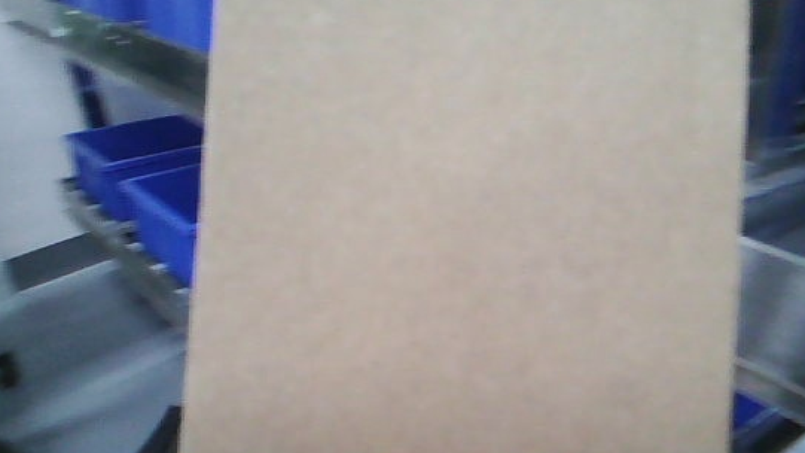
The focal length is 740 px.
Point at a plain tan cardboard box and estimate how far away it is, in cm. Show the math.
Position in the image: (463, 334)
Edges: (200, 264), (733, 288)
Span in pixels = sqrt((733 - 200)^2 + (288 - 264)^2) = 534 px
Actual span ≈ 5.6 cm
Depth = focal length * actual span / span in pixels = 740 * 5.6 / 534 = 7.8 cm
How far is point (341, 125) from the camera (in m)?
0.077
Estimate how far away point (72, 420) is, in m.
1.533
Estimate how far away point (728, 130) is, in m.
0.076
